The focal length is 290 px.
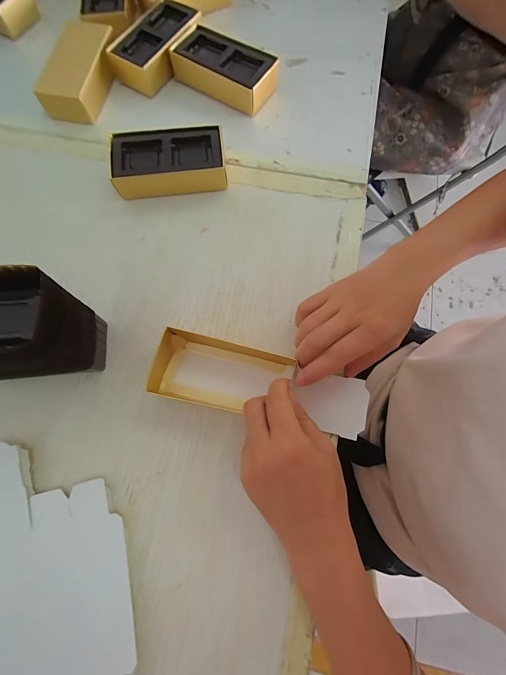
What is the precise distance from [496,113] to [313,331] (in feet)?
2.330

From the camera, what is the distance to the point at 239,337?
278mm

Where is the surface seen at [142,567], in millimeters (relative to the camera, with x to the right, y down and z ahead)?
(-86, 179, 227)

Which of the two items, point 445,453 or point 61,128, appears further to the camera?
point 61,128

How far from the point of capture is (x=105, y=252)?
0.306 metres

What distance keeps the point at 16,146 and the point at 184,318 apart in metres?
0.295

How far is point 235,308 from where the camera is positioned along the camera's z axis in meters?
0.285

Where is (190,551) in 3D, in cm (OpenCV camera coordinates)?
(-4.9, 16.8, 22.9)

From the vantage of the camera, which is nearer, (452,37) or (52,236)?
(52,236)

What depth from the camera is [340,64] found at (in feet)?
1.211

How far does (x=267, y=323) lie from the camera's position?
0.281m

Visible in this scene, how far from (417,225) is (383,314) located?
44.22 inches

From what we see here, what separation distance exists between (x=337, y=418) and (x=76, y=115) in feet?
1.446

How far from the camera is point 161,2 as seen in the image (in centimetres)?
36.6

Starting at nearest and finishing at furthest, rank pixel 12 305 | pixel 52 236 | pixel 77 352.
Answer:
pixel 12 305 → pixel 77 352 → pixel 52 236

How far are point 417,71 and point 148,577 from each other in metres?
0.949

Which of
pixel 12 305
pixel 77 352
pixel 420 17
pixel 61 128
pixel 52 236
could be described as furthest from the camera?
pixel 420 17

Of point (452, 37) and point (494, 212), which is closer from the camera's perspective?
point (494, 212)

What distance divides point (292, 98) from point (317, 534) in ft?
1.487

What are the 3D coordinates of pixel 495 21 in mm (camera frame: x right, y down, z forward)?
(338, -439, 407)

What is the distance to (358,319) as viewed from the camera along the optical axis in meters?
0.223

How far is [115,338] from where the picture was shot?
0.911 ft

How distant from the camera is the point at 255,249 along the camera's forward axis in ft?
0.998
